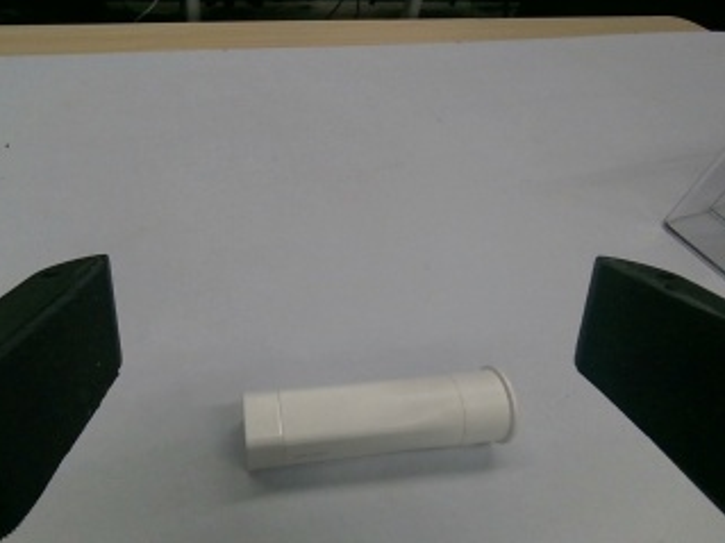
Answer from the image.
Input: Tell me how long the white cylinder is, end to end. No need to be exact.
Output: 89 mm
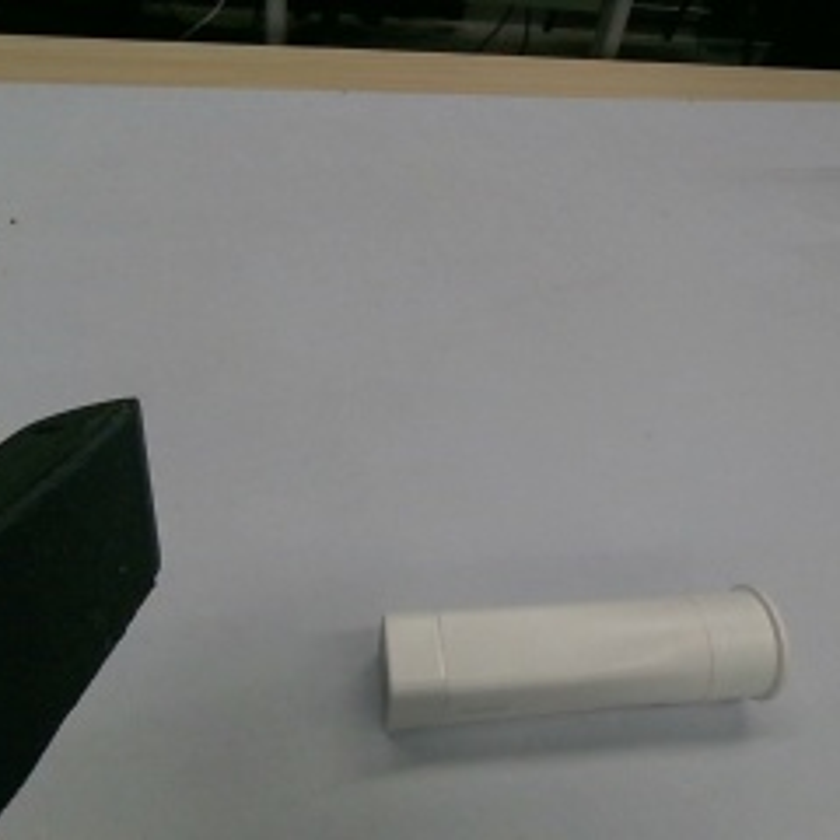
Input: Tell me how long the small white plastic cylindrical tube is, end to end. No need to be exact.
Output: 90 mm
